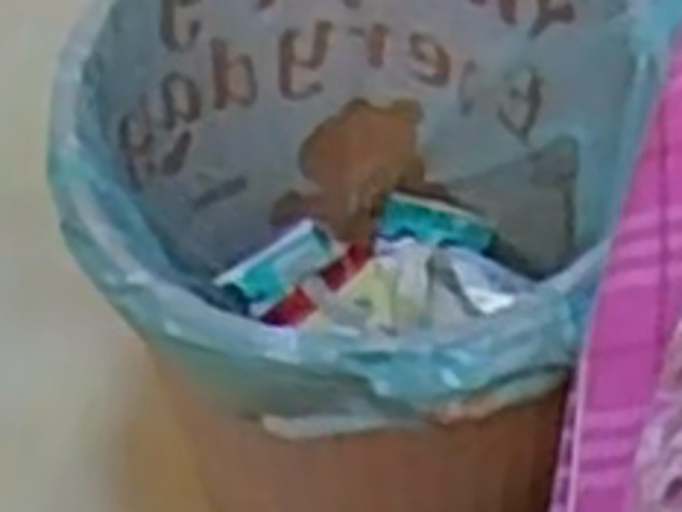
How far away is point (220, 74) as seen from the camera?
0.94m

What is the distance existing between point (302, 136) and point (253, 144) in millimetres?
27

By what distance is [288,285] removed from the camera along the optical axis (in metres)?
1.00

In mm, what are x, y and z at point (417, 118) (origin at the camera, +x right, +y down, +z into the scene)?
(37, -67, 996)

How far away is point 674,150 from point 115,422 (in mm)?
425

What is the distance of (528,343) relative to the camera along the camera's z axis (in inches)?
29.52

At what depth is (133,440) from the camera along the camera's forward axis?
103.4 cm

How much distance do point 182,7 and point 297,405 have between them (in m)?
0.22

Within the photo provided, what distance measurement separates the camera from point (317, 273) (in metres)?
1.00

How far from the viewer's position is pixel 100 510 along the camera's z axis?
1.02 m

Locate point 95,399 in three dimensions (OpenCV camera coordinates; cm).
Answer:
(-12.6, 7.4, 105.0)

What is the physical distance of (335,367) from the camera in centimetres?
75.0

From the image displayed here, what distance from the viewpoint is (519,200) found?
3.339 ft

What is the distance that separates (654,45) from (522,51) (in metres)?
0.10

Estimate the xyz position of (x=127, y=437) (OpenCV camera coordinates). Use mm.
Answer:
(-108, 92, 1035)

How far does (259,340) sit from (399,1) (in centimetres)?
24.4

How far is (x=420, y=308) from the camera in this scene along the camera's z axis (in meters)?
0.99

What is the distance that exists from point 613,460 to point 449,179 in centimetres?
38.6
